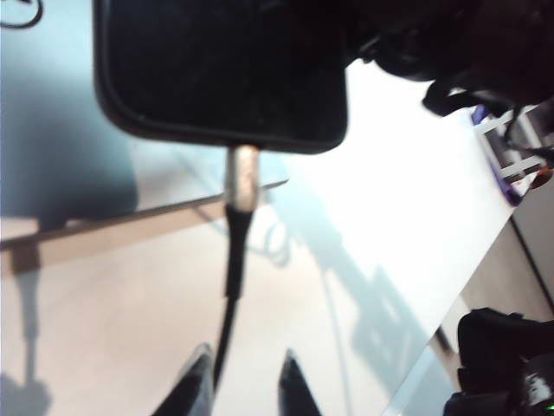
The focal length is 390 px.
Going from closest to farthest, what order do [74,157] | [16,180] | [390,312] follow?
[16,180] < [74,157] < [390,312]

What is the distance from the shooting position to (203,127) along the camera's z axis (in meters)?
0.11

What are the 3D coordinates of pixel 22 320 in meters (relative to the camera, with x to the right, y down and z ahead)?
(-0.104, 0.044, 0.157)

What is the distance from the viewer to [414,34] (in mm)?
155

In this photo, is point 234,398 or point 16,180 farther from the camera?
point 234,398

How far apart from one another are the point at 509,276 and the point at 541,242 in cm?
76.7

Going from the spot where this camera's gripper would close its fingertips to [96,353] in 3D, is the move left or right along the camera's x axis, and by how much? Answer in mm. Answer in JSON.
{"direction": "left", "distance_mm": 73}

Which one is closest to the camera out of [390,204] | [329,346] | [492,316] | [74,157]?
[74,157]

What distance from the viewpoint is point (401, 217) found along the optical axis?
1.554ft

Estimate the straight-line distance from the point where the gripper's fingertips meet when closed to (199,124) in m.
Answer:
0.06

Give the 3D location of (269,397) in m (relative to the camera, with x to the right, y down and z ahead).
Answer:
(-0.009, 0.112, 0.234)

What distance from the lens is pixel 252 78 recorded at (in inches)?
4.53

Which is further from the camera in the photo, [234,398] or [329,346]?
[329,346]

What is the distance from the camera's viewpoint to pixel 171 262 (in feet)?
0.71

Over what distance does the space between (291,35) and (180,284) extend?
146 millimetres

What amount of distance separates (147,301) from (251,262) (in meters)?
0.08

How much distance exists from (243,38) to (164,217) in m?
0.13

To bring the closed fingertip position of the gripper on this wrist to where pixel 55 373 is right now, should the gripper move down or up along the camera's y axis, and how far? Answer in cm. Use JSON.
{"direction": "down", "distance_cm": 2.9}

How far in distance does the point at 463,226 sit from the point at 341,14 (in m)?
0.58

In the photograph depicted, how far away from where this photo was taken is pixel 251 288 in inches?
10.01

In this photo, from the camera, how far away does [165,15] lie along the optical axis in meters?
0.10

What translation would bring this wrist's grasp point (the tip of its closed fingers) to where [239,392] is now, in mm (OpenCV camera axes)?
(-16, 64, 125)

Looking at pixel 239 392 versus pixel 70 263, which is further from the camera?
pixel 239 392

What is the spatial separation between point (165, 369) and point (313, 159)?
23.4 cm

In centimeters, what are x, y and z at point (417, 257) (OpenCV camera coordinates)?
(15.8, 5.8, 46.6)

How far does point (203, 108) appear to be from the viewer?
4.20 inches

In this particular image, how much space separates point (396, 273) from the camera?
0.41 meters
